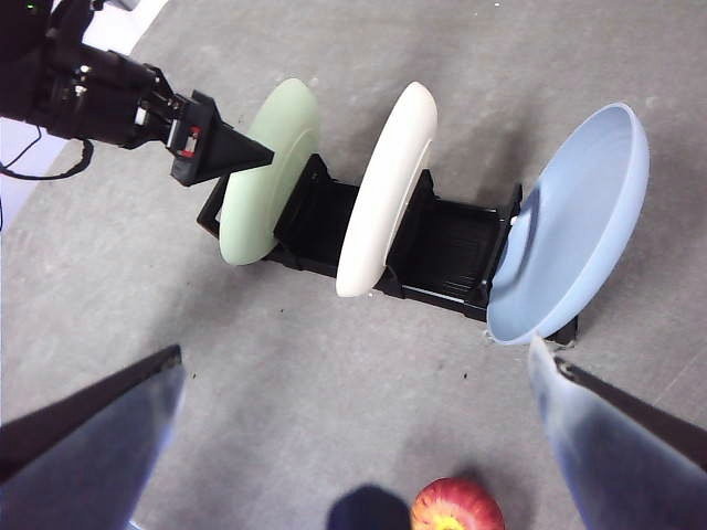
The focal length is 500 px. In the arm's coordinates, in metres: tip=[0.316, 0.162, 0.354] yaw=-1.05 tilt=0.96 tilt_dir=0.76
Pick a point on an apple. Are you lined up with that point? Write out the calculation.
Apple: at (458, 505)
Spot straight below the gripper: (478, 493)
Gap right in the picture ≈ -0.014 m
Gap up in the picture ≈ -0.008 m
Picture right, in the arm's axes = (cos(yaw), sin(yaw)) = (cos(-1.05), sin(-1.05)) = (0.498, -0.867)
Picture up, in the arm's axes = (-sin(yaw), cos(yaw)) = (0.867, 0.498)
Move = gap right × picture right + gap up × picture up = -0.014 × (0.498, -0.867) + (-0.008) × (0.867, 0.498) = (-0.014, 0.008) m
New position = tip + move = (0.316, 0.162) + (-0.014, 0.008) = (0.302, 0.170) m
Distance to move = √((-0.014)² + 0.008²) = 0.016 m
Lined up (within 0.02 m)? 0.016 < 0.02, so yes
